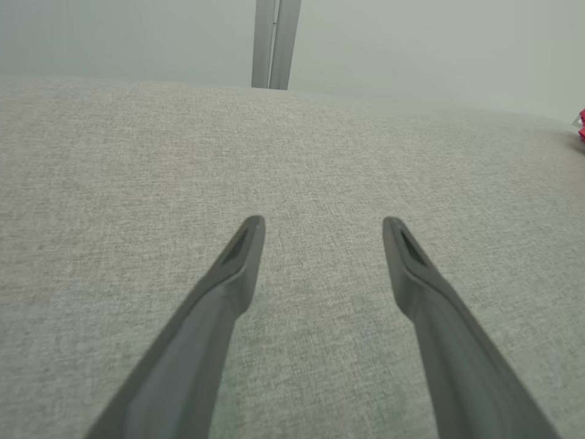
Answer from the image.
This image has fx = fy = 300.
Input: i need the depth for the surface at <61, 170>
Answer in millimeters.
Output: Depth: 163 mm.
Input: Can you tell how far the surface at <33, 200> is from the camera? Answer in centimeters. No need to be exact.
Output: Roughly 15 cm.
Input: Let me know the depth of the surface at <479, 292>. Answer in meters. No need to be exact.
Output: The surface at <479, 292> sits about 0.14 m away.
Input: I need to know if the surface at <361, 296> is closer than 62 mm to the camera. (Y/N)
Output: N
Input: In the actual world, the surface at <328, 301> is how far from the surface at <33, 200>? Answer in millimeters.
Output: It comes to 148 mm.
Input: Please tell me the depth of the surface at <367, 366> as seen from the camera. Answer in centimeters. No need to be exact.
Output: About 11 cm from the camera.
